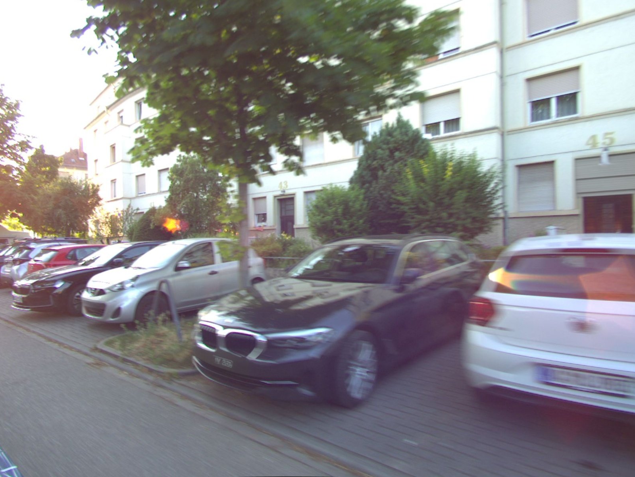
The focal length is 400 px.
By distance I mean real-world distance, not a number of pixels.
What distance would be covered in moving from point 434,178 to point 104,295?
873 cm

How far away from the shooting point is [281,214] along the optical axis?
22.4m

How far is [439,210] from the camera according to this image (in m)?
11.0

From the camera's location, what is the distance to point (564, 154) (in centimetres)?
1402

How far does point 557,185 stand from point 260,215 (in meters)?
15.0

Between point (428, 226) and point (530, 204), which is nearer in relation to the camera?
point (428, 226)

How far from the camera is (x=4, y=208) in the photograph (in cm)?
1738

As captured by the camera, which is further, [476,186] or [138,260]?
[476,186]

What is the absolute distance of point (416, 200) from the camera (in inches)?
437

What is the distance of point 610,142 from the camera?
1327 cm

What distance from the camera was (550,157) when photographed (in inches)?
562

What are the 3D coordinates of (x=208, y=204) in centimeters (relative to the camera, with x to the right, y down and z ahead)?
(-561, -172, 2001)

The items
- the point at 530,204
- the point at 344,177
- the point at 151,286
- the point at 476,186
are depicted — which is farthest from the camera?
the point at 344,177

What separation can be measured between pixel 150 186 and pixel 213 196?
41.6 feet

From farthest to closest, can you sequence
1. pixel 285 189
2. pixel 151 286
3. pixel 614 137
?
pixel 285 189 > pixel 614 137 > pixel 151 286

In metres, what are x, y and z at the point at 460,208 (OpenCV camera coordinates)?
(3.70, -0.77, 10.59)

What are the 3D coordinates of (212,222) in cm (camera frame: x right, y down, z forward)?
(-529, -81, 1966)

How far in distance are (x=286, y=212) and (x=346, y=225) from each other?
35.5ft

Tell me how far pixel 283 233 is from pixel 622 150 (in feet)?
48.9

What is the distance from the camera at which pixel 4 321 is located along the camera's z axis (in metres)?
7.75

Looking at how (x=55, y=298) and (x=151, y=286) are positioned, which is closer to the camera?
(x=151, y=286)

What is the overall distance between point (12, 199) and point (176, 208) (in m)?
6.97

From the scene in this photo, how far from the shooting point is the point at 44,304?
743 centimetres
